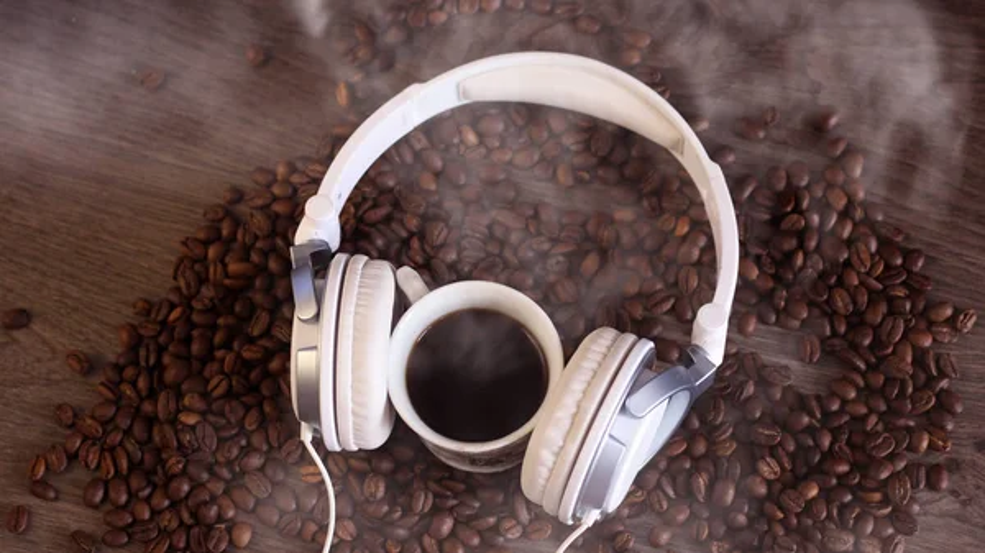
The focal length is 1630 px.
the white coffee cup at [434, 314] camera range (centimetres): 65.5
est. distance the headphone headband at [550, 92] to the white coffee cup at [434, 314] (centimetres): 10.0
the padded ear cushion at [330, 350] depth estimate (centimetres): 58.6
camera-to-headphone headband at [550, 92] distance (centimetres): 65.1
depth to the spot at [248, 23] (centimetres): 74.8
